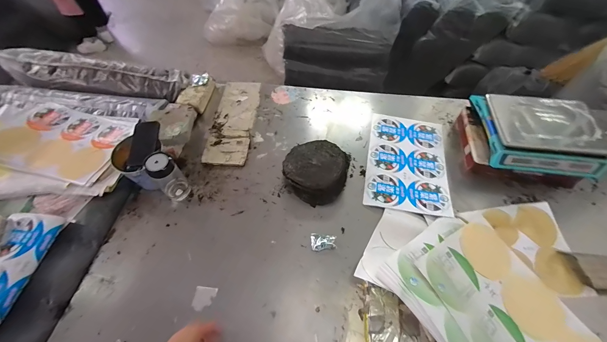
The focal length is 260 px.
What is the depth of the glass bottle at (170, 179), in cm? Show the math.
Endpoints: (151, 154), (184, 198)
Physical size ≈ 17.4 cm
Size in pixels = sqrt((184 - 151)^2 + (198 - 154)^2) = 55 px
Depth = focal length * physical size / size in pixels = 260 * 17.4 / 55 = 82.3 cm
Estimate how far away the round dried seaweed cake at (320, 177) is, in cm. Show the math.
Endpoints: (281, 172), (347, 172)
Physical size ≈ 22.5 cm
Size in pixels = 347 - 281 = 66 px
Depth = focal length * physical size / size in pixels = 260 * 22.5 / 66 = 88.6 cm
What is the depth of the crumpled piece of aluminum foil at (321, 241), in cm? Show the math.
Endpoints: (310, 239), (336, 239)
Physical size ≈ 7.8 cm
Size in pixels = 336 - 310 = 26 px
Depth = focal length * physical size / size in pixels = 260 * 7.8 / 26 = 78.0 cm
